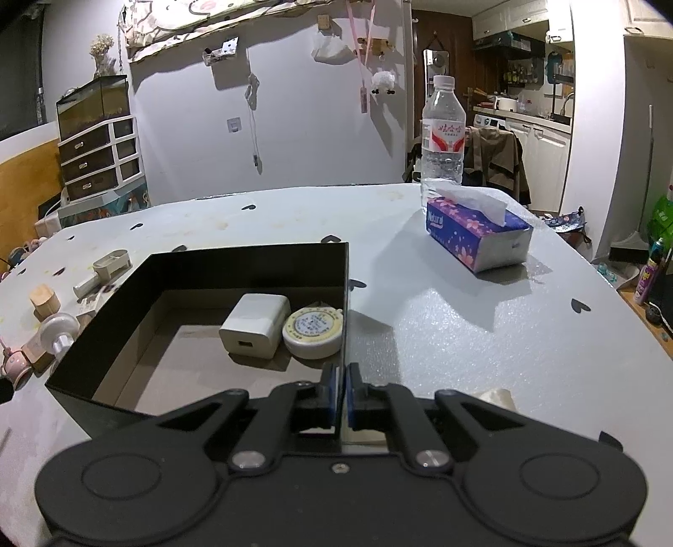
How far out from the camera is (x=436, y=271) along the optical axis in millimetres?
338

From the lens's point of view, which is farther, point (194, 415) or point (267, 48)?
point (267, 48)

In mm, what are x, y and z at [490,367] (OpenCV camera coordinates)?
(115, 59, 221)

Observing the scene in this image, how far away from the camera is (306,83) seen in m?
0.949

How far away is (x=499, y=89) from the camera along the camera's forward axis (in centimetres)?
245.8

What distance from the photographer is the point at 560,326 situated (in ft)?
0.818

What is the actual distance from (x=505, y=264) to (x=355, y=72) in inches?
38.17

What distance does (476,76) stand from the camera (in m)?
2.416

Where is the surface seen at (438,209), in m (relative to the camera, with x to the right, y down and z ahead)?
(0.118, -0.102, 0.366)

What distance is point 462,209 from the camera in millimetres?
345

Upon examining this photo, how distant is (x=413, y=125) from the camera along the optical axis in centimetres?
104.5

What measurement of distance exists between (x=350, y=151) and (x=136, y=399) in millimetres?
1111

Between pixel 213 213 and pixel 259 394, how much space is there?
43.5 cm

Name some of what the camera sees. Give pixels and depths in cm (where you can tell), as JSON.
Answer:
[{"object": "purple tissue box", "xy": [478, 234], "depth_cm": 30.3}, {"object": "white charger", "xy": [255, 322], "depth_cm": 23.6}, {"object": "white table", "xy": [463, 337], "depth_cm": 25.2}, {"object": "round cream tin", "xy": [313, 330], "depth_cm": 23.9}, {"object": "black open box", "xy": [253, 269], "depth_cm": 27.1}, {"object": "water bottle", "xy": [444, 139]}]

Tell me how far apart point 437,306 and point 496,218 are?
0.407 ft

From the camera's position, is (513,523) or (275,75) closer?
(513,523)

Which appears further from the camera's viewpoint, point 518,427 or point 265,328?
point 265,328

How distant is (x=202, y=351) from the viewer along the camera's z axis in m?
0.249
